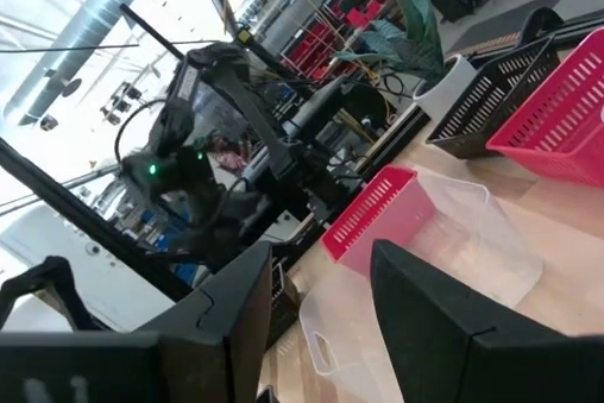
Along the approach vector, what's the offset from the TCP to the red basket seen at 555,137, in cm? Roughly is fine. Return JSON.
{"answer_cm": 28}
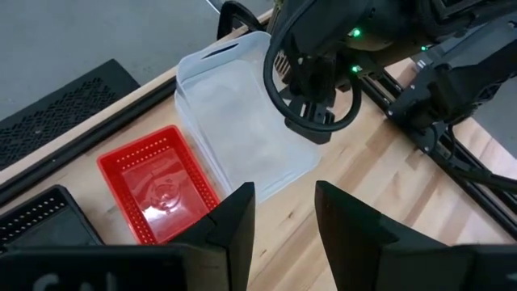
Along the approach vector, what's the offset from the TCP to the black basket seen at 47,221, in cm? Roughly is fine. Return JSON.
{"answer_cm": 21}
